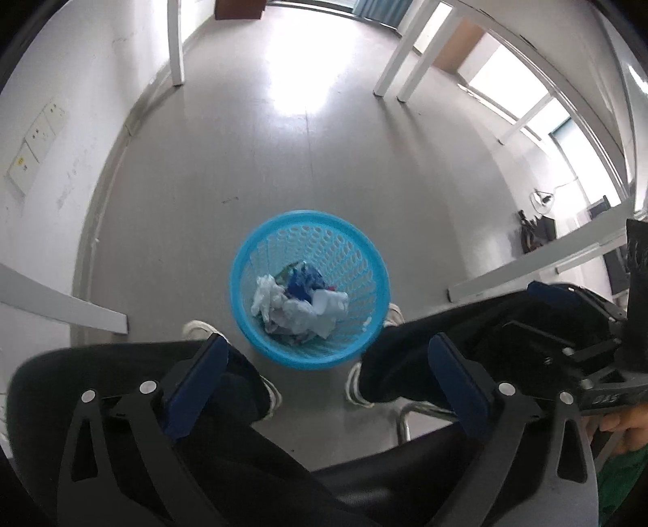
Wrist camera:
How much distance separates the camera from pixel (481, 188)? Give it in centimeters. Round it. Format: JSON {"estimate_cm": 104}
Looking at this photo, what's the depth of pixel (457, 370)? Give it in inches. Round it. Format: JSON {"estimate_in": 3}
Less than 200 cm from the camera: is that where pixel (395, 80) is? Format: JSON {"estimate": true}
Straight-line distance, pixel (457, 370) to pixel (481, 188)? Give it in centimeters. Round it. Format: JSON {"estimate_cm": 129}
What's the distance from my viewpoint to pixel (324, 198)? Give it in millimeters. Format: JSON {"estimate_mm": 747}
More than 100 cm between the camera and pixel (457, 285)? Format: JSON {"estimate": false}
